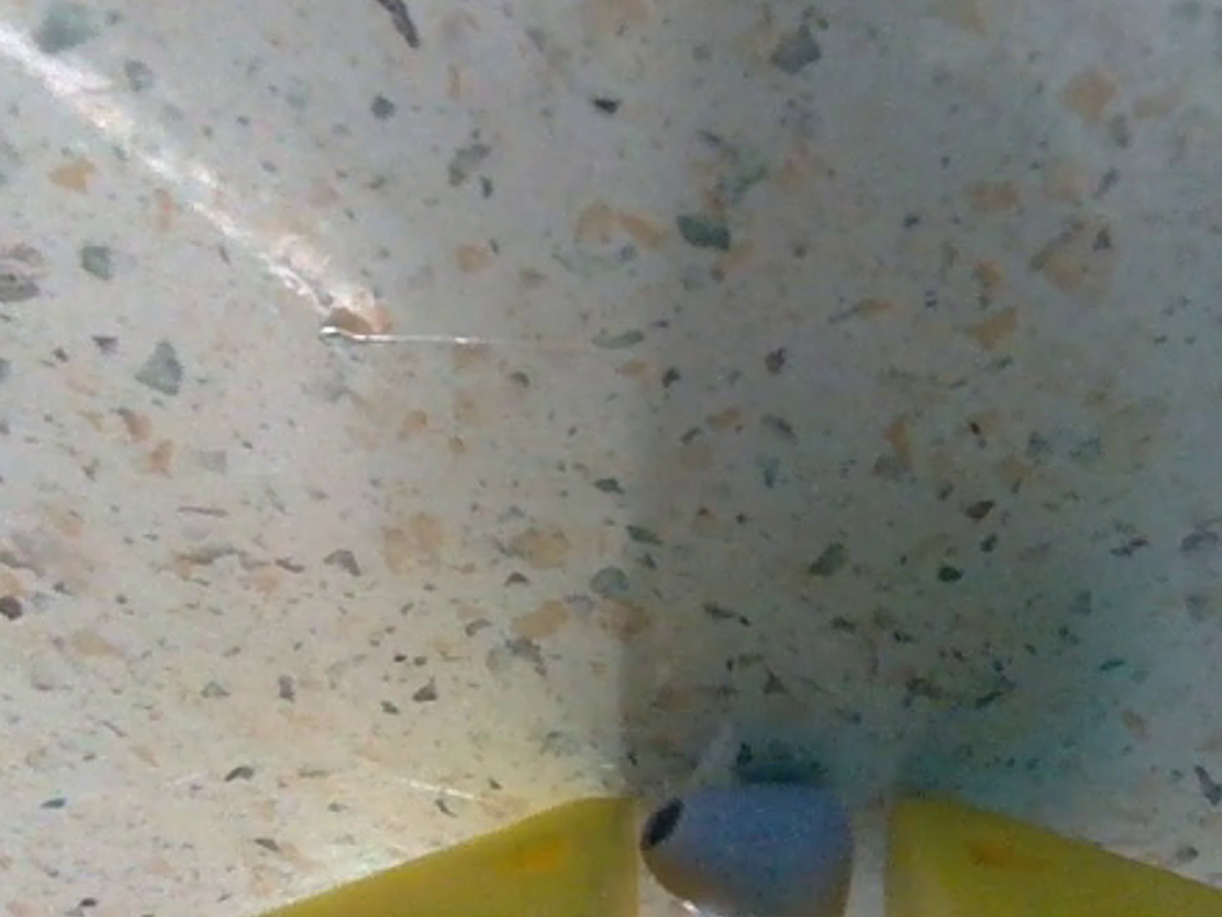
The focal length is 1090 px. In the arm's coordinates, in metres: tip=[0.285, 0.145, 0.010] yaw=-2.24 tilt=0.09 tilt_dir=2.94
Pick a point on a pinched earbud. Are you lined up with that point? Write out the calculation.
Pinched earbud: pixel (755, 857)
Spot straight below the gripper: (760, 848)
Gap right in the image ~ -0.001 m
Gap up in the image ~ 0.007 m
Image right, in the arm's axes = (cos(yaw), sin(yaw)) = (cos(-2.24), sin(-2.24)) = (-0.620, -0.784)
Image up, in the arm's axes = (-sin(yaw), cos(yaw)) = (0.784, -0.620)
Move = gap right * image right + gap up * image up = -0.001 * (-0.620, -0.784) + 0.007 * (0.784, -0.620) = (0.006, -0.004) m
Target = tip + move = (0.285, 0.145) + (0.006, -0.004) = (0.291, 0.141) m
Distance to move = sqrt(0.006**2 + (-0.004)**2) = 0.007 m
Lined up (within 0.02 m)? 0.007 < 0.02, so yes
